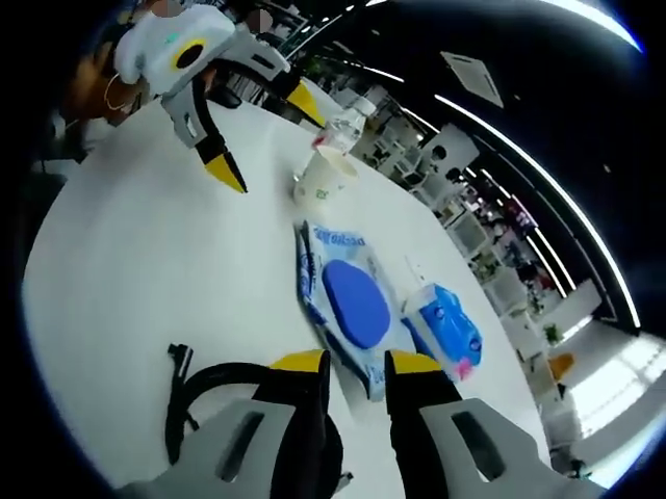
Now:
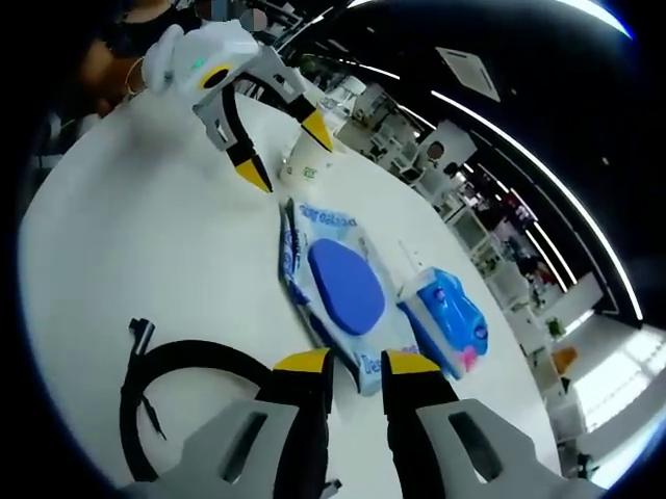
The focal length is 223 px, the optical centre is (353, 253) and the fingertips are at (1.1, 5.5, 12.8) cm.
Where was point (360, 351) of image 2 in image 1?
[370, 364]
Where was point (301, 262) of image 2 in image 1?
[316, 284]
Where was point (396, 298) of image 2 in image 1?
[401, 314]
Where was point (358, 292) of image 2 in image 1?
[367, 309]
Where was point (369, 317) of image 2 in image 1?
[377, 332]
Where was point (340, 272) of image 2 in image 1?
[351, 291]
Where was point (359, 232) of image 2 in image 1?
[367, 251]
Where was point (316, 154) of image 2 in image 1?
[328, 176]
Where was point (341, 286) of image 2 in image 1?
[353, 305]
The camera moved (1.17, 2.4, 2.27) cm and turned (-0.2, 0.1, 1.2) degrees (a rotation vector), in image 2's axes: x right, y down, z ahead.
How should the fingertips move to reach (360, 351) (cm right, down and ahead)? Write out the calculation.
Same point in image 1: (370, 364)
Lens distortion: too large to triangulate
Depth by eye ≈ 17.3 cm
Right of the camera ≈ 0.6 cm
Down from the camera ≈ 8.2 cm
Offset = (right, down, depth) − fingertips = (0.6, 8.2, 17.3) − (1.1, 5.5, 12.8) = (-0.5, 2.7, 4.5) cm
Would the fingertips close on that exact spot? no
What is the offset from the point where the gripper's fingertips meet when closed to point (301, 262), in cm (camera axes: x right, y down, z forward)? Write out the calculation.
Same point in image 1: (316, 284)
Lens distortion: small
With the camera's turn undone = (316, 284) rotated by (0.2, -0.1, -1.2) degrees = (316, 284)
Shift in y = 284 − 262 = 22 px
Pixels from centre = 284 − 253 = 31 px
Depth = (focal length × move down − pixels from centre × move ahead) ÷ shift = (223 × 2.4 − 31 × 2.27) ÷ 22 = (535.2 − 70.37) ÷ 22 = 464.83 ÷ 22 = 21.1 cm
Right of the camera ≈ -5.1 cm
Down from the camera ≈ 0.9 cm
Offset = (right, down, depth) − fingertips = (-5.1, 0.9, 21.1) − (1.1, 5.5, 12.8) = (-6.2, -4.6, 8.3) cm
Would the fingertips close on that exact spot? no
